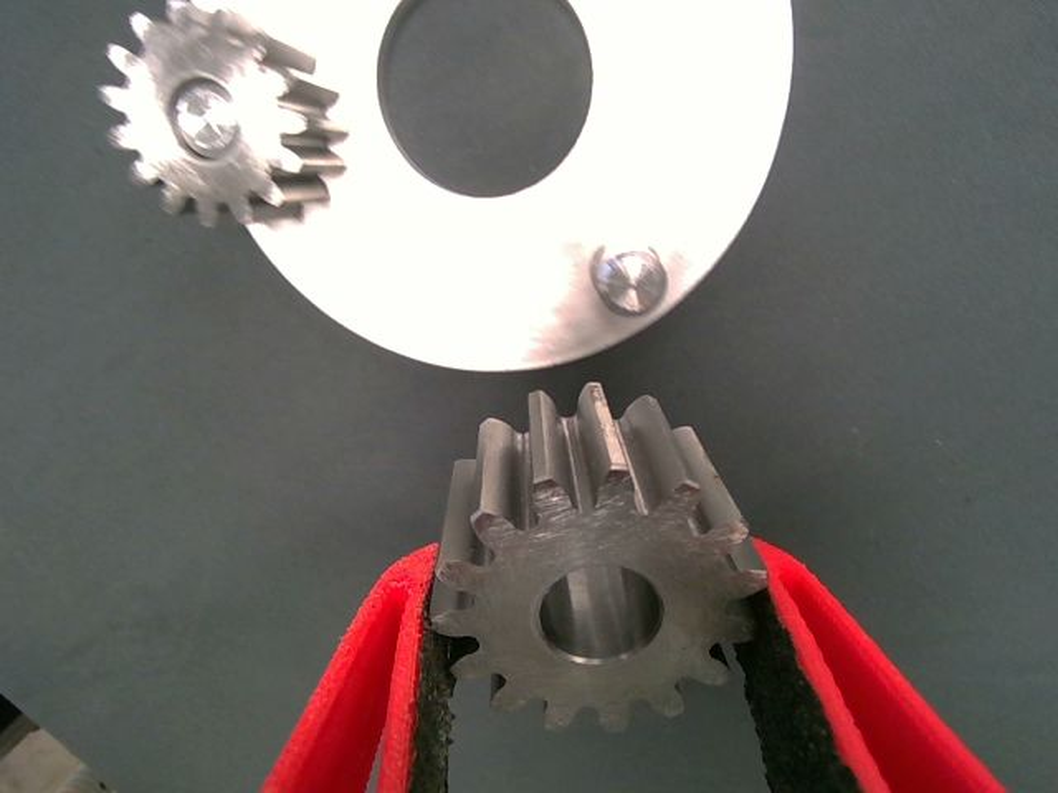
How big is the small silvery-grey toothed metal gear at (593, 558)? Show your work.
Real size ≈ 4.0 cm
Edge pixels: (444, 532), (761, 589)
Size in pixels = √((761 - 444)² + (589 - 532)²) = 322 px
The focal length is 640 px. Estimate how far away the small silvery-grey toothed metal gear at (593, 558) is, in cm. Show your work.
Depth = focal length · real size / size in pixels = 640 · 4.0 / 322 = 8.0 cm
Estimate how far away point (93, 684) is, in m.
0.222
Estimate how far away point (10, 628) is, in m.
0.216
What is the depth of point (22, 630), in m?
0.215
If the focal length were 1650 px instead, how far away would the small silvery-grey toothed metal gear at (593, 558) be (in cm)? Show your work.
Depth = focal length · real size / size in pixels = 1650 · 4.0 / 322 = 20.5 cm
